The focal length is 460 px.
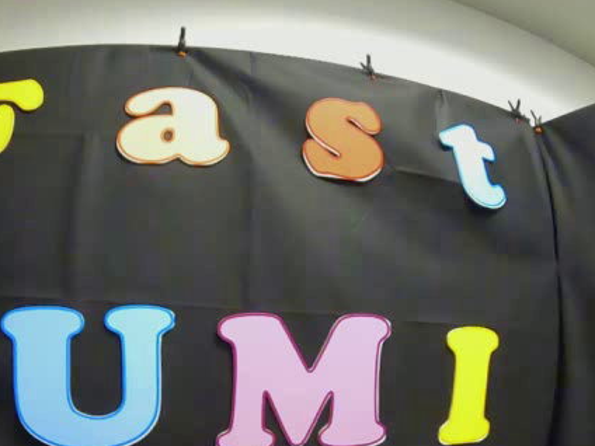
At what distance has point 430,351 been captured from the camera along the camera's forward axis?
89.9cm

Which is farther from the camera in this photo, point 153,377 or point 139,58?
point 139,58

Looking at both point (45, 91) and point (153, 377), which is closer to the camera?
point (153, 377)

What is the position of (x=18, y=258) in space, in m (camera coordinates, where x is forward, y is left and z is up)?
(0.724, 0.515, -0.054)

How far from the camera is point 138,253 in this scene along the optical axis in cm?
80.6

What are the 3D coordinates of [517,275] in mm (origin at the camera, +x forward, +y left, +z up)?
(1035, -558, -107)

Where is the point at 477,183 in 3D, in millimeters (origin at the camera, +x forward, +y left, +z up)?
(1085, -460, 138)

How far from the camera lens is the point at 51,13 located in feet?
3.201

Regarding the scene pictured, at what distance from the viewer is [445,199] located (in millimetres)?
1046

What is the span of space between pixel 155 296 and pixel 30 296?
0.238 meters

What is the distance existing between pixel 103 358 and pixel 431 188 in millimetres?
834

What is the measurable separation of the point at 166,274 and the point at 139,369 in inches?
8.25

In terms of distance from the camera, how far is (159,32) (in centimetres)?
103.6

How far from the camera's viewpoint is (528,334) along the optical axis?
0.990 m

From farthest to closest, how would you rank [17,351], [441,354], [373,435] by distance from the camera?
[441,354]
[373,435]
[17,351]

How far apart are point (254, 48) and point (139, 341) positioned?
34.14 inches

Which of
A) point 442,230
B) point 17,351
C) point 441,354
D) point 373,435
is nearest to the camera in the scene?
point 17,351

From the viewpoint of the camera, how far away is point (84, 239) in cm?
78.2

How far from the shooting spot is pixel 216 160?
931 mm

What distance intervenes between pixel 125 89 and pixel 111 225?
14.91 inches

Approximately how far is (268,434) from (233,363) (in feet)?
0.551

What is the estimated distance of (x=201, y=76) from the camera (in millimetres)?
1005

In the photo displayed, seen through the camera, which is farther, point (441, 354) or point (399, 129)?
point (399, 129)
